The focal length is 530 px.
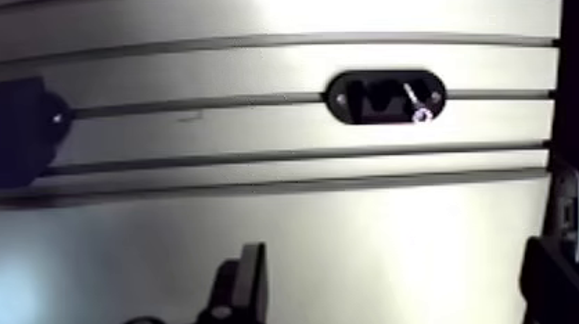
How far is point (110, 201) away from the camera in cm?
45.2

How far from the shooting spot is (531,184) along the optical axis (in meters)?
0.47

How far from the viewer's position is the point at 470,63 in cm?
44.5

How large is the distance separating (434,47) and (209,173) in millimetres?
223

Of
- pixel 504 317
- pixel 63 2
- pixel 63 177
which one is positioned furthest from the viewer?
pixel 504 317

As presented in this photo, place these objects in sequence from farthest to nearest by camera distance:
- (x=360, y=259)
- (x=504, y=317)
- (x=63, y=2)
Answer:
(x=504, y=317) > (x=360, y=259) > (x=63, y=2)

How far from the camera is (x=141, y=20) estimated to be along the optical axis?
0.41 metres

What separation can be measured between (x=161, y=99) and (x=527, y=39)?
33.1 centimetres

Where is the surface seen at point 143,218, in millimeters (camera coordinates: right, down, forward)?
(-130, 49, 459)

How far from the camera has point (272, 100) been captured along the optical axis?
1.472 ft

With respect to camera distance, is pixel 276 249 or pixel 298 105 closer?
pixel 298 105

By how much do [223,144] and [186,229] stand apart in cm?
8.3

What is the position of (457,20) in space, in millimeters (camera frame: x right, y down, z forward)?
(144, -124, 431)

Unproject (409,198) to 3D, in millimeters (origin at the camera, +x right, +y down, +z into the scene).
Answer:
(108, 33, 470)

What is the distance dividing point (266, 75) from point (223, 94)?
0.128 ft

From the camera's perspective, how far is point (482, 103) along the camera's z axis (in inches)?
18.03

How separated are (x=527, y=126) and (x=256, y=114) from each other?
0.25 metres

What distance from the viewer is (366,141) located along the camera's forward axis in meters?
0.46

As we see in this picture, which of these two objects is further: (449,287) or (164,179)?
(449,287)

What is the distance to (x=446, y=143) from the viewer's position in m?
0.47

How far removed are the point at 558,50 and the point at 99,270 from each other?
479 mm

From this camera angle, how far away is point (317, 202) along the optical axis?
0.47m

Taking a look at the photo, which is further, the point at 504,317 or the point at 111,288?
the point at 504,317
